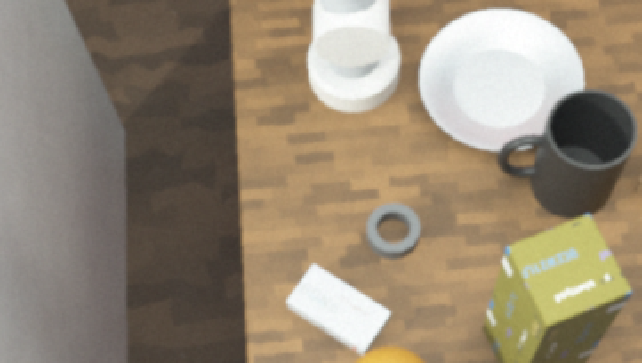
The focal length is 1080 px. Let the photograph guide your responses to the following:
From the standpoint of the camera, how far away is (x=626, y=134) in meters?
0.96

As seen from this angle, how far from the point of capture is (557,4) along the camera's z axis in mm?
1114

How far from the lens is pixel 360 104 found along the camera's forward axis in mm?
1055

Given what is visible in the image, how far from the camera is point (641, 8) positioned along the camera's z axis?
3.632 feet

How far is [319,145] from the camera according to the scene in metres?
1.06

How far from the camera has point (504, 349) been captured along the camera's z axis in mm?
917

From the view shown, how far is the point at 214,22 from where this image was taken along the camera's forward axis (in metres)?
2.20
